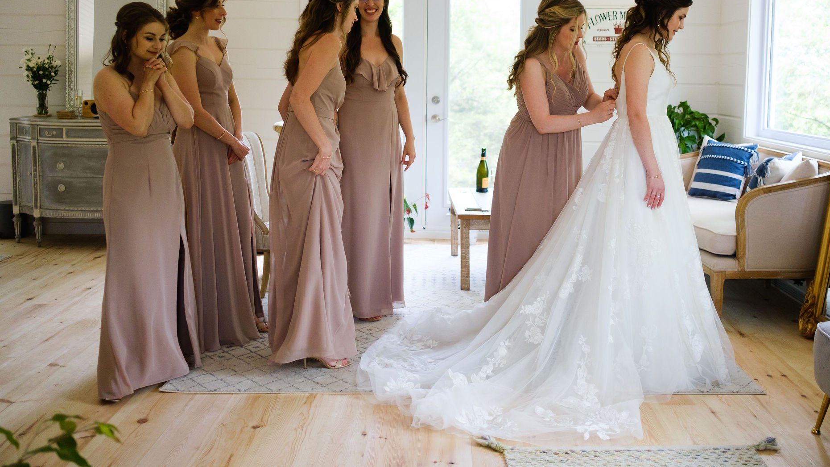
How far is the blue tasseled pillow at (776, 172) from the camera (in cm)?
420.7
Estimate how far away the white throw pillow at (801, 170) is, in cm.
393.6
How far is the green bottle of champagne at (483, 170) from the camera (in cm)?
510.2
